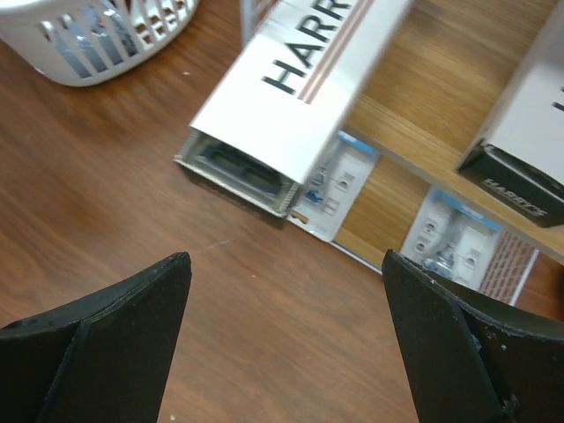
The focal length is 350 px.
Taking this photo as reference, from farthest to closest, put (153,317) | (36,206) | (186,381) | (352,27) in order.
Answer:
(36,206) > (186,381) > (352,27) > (153,317)

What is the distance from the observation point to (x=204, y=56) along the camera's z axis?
48.2 centimetres

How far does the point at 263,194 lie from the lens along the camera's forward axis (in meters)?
0.16

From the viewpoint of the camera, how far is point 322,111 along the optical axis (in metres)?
0.16

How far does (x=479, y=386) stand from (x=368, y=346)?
356mm

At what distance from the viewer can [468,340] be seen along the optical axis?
0.258ft

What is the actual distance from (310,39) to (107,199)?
353 mm

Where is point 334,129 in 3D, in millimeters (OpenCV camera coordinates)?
(21, -41, 162)

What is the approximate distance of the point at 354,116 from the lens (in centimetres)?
19.9

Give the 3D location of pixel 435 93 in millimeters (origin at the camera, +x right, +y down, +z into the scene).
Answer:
(87, -73, 205)

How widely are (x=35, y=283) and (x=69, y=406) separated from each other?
0.41 metres

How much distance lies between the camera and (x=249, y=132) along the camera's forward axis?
0.511 ft

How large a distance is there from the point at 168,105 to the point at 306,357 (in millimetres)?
365

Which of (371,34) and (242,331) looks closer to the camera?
(371,34)

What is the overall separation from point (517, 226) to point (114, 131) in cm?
45.3

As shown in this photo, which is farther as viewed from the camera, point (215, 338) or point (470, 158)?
point (215, 338)

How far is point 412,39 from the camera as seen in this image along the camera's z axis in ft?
0.70

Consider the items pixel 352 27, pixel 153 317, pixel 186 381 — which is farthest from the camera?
pixel 186 381

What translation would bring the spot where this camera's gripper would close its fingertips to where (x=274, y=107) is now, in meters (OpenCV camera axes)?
(-0.005, -0.069, 0.011)

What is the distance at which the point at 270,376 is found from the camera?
0.39 meters

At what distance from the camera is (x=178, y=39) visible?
19.10 inches

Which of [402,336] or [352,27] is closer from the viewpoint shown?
[402,336]

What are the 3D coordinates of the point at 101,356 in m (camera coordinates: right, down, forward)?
(-0.043, 0.032, 0.079)

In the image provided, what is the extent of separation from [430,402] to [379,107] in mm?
155

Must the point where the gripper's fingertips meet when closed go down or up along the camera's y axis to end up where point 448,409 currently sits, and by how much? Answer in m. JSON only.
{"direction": "down", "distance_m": 0.032}

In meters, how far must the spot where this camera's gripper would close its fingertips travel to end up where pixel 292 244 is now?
0.28

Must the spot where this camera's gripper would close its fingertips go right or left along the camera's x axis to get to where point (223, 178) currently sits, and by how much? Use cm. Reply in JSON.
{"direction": "left", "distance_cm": 2.9}
